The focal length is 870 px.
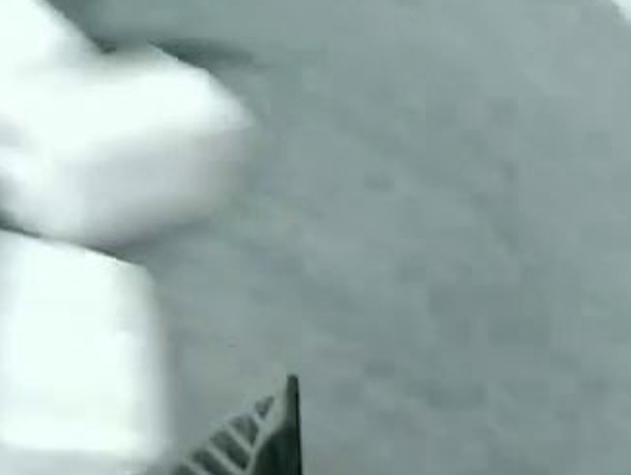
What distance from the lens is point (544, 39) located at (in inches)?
14.14

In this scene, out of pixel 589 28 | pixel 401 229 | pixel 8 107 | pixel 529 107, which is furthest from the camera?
pixel 589 28

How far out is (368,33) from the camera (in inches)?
11.62

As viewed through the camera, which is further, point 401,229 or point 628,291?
point 628,291

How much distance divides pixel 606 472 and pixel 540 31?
190mm

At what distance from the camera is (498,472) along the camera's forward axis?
0.232 meters

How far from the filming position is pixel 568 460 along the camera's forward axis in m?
0.248

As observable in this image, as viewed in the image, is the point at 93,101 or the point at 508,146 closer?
the point at 93,101

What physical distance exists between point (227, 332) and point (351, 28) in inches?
5.04

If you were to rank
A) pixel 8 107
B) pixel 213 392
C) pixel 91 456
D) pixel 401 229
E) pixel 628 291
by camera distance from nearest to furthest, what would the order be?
pixel 91 456 → pixel 8 107 → pixel 213 392 → pixel 401 229 → pixel 628 291

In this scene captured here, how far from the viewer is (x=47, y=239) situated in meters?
0.187

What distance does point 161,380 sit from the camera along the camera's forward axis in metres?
0.195

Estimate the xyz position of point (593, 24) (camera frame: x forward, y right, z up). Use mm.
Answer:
(391, 127, 97)

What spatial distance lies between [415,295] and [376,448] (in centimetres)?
5.0

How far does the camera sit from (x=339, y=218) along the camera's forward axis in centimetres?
24.7

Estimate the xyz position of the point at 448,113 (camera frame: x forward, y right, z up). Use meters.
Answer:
(0.298, 0.046, 0.043)

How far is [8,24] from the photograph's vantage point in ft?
0.597

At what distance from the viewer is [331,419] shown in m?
0.213

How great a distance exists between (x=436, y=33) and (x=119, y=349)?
19.5 centimetres

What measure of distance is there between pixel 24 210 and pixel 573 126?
0.228m

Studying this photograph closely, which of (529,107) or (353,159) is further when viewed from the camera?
(529,107)

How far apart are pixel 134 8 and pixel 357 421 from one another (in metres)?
0.127

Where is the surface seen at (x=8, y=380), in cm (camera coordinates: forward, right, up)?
(15.4, -5.2, -2.5)
